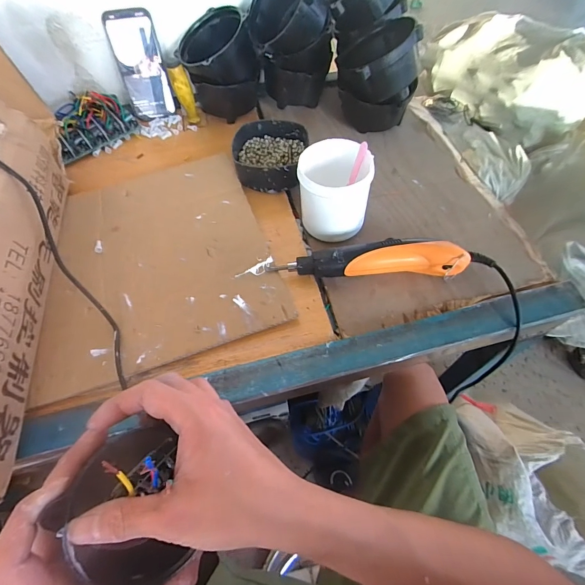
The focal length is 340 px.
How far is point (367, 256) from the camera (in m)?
0.419
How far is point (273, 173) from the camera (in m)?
0.521
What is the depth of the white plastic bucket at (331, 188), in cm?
47.4
